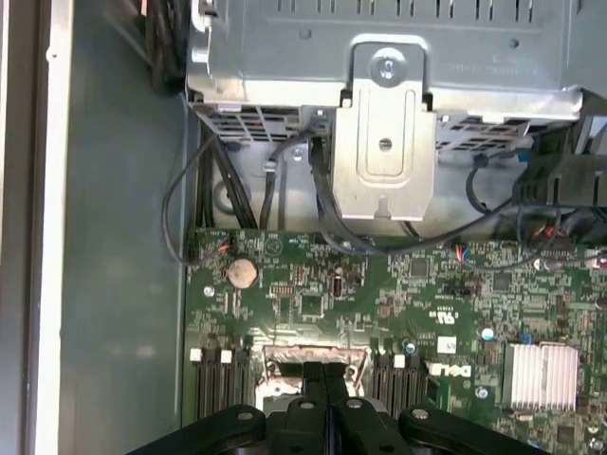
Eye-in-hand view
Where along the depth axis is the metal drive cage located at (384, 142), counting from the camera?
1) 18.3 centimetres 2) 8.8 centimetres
1)
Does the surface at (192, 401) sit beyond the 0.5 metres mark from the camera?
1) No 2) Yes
1)
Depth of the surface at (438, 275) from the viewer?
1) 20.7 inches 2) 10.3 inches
2)
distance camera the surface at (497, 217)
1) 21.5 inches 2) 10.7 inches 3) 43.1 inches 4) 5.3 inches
2)
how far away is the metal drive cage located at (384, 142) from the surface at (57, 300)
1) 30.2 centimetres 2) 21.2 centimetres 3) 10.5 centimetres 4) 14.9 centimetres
4)
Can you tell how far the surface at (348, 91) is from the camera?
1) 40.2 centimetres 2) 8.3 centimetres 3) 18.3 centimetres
3)
